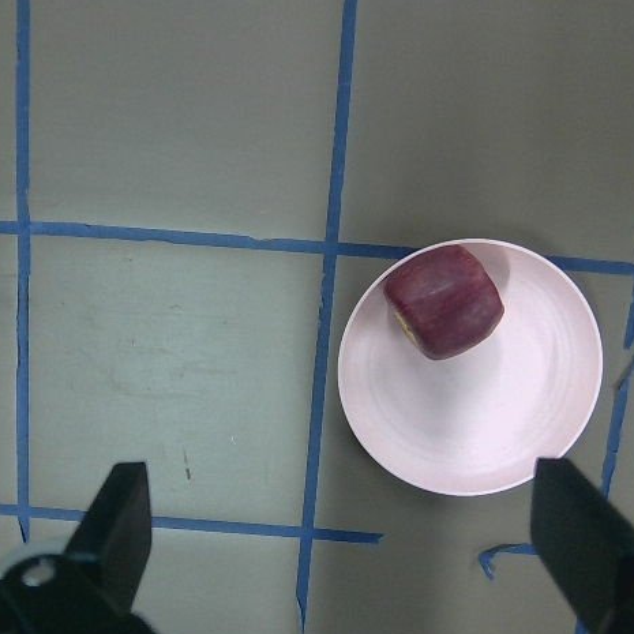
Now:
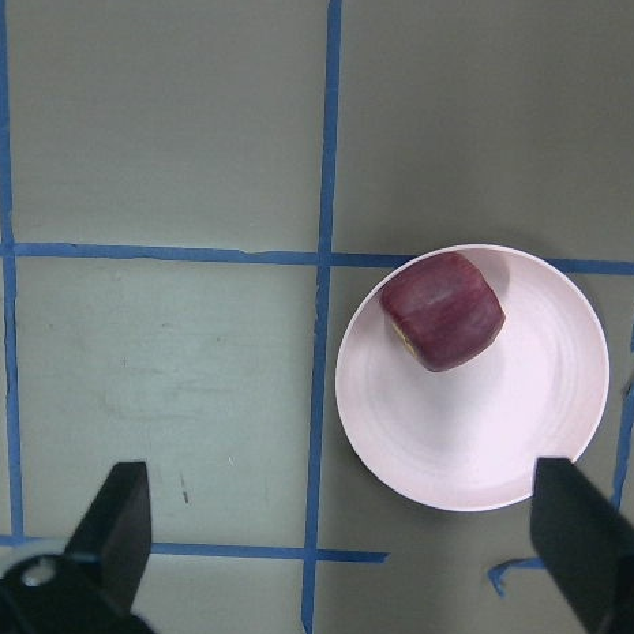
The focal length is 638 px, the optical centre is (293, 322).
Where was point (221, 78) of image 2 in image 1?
[237, 68]
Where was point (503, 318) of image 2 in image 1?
[502, 310]
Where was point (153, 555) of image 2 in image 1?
[153, 532]
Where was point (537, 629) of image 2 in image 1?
[523, 613]
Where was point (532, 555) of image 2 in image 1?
[524, 542]
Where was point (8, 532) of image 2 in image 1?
[14, 502]
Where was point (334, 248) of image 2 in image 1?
[341, 238]
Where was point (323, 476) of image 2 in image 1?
[322, 458]
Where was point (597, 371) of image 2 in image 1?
[591, 365]
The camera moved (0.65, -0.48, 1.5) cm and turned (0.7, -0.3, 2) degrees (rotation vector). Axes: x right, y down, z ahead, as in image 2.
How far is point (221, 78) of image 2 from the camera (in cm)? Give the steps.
Same point in image 1: (237, 68)
Lens distortion: small
Corrected for the turn = (237, 68) rotated by (-0.7, 0.3, -2) degrees = (232, 79)
Disparity in x = 232 - 221 = 11 px
Pixels from centre = 232 - 293 = -61 px
Depth = (focal length · move right - pixels from centre · move ahead) / disparity = (638 · 0.65 - (-61) · 1.5) / 11 = (414.7 - (-91.5)) / 11 = 506.2 / 11 = 46.0 cm
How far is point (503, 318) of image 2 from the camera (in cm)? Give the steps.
Same point in image 1: (502, 310)
Lens distortion: small
Corrected for the turn = (502, 310) rotated by (-0.7, 0.3, -2) degrees = (505, 310)
Disparity in y = 310 - 318 = -8 px, too small to triangulate
Depth by eye ≈ 41.5 cm
